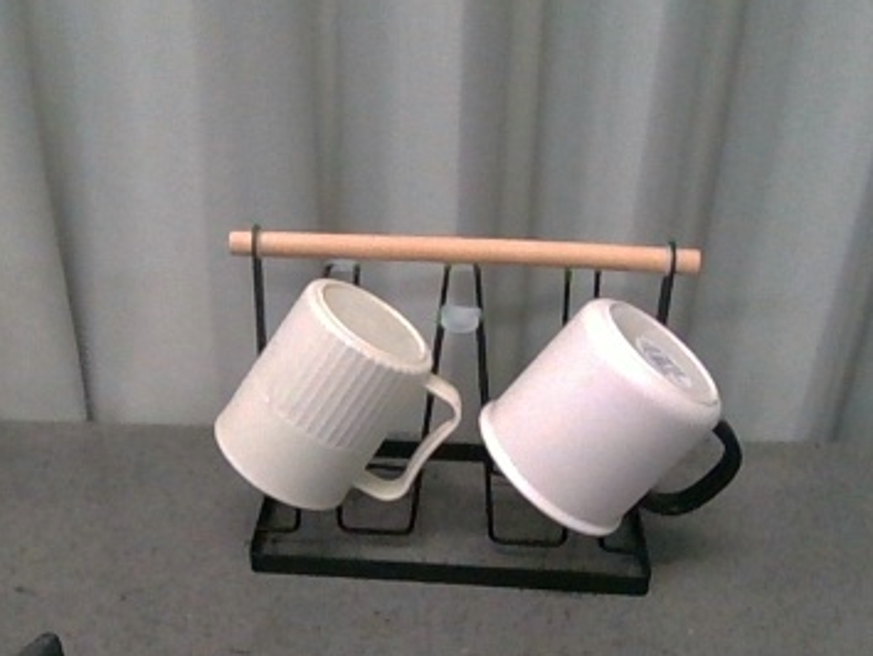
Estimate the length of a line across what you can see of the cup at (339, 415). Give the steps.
Real size ≈ 11.4 cm
Edge pixels: (280, 501), (406, 321)
Size in pixels = √((406 - 280)² + (501 - 321)²) = 220 px
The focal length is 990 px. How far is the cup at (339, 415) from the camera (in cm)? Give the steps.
Distance = focal length · real size / size in pixels = 990 · 11.4 / 220 = 51.3 cm
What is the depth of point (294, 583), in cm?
55.0
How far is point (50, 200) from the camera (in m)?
0.629
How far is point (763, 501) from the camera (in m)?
0.624
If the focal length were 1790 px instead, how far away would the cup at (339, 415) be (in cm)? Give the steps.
Distance = focal length · real size / size in pixels = 1790 · 11.4 / 220 = 92.8 cm
